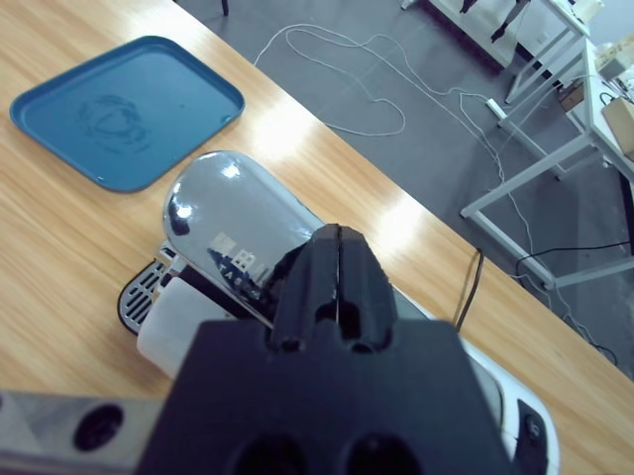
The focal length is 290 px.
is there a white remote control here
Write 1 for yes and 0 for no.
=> 0
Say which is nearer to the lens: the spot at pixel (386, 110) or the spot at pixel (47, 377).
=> The spot at pixel (47, 377)
